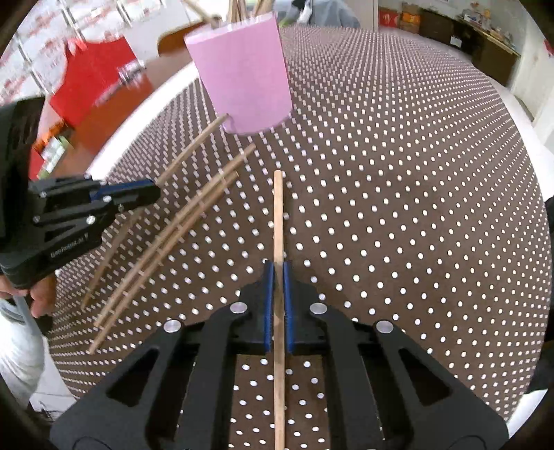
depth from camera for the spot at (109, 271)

169 mm

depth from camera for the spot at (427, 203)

147 mm

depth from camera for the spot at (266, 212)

171 mm

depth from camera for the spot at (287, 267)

115 mm

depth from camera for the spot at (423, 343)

100 mm

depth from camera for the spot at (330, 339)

61 mm

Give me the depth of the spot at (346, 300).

128 mm

